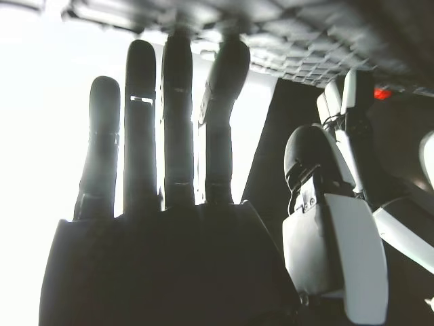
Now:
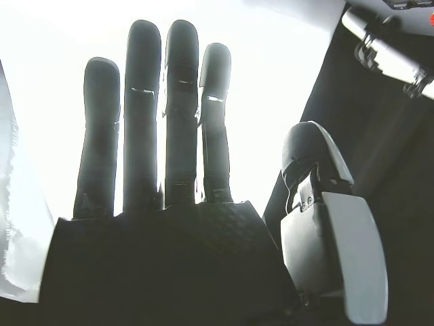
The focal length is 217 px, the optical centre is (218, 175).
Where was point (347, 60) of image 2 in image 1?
[292, 111]
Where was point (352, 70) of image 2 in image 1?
[298, 120]
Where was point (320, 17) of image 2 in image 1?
[258, 75]
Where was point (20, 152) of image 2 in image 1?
out of view
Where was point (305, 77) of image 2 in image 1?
[249, 132]
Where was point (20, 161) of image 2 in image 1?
out of view
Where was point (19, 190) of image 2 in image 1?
out of view
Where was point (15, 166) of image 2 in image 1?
out of view
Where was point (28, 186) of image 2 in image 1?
out of view
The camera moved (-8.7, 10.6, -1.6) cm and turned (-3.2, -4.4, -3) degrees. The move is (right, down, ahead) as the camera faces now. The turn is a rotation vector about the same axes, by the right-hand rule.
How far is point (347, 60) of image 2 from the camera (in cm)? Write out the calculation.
Same point in image 1: (292, 111)
Lens distortion: too large to triangulate
Estimated depth: about 49.6 cm
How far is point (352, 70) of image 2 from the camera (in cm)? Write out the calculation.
Same point in image 1: (298, 120)
Lens distortion: too large to triangulate
Estimated depth: about 50.9 cm
